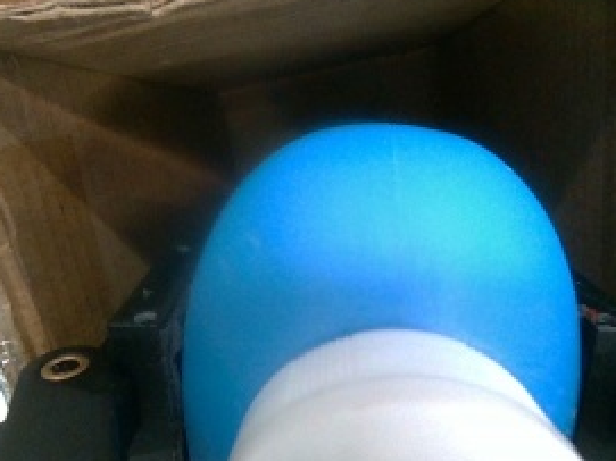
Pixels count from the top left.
So is point (78, 248) further from the camera than 170 mm, would you say? Reply YES or NO.
NO
the camera and point (578, 71) less than 40 mm apart? Reply YES or NO.
NO
How far is point (583, 48) from me, looking through this camera? Report lengths in millimeters. A rough figure will do. Leave out the unit.
94
Work out how far point (107, 287) is from point (583, 48). Report lengths in millimeters. A rough figure will do. Leave out the unit.
97
Depth estimate for point (30, 269), please. Report lengths in millimeters. A rough figure will do. Leave out the unit.
73
Say the depth of point (7, 210). Report lengths in millimeters. A rough figure will do. Leave out the unit.
68
I want to know how far point (107, 287) is from the camera. Report lengths in millimeters. A rough figure will do. Leave out the unit.
83
I want to know how far point (44, 298) is from the camera. Report lengths in millimeters. A rough figure will do. Leave out the unit.
69
